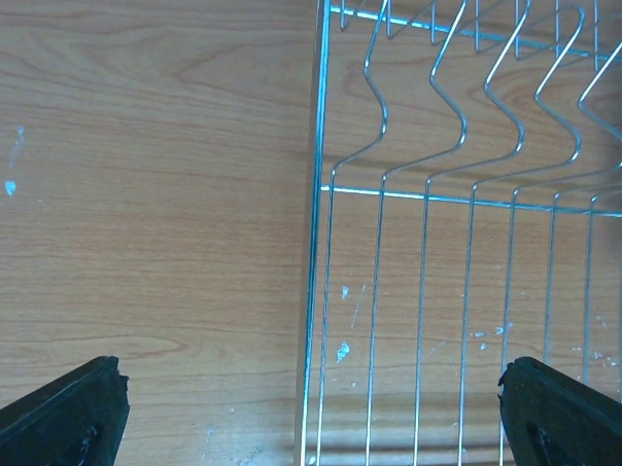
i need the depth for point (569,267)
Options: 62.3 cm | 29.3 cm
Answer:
29.3 cm
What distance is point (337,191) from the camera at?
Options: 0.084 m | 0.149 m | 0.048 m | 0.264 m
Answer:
0.264 m
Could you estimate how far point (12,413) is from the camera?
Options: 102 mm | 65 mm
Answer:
65 mm
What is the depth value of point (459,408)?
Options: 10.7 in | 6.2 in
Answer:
10.7 in
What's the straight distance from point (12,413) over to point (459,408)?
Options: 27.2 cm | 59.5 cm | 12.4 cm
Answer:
27.2 cm
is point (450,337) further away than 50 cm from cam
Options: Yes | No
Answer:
No
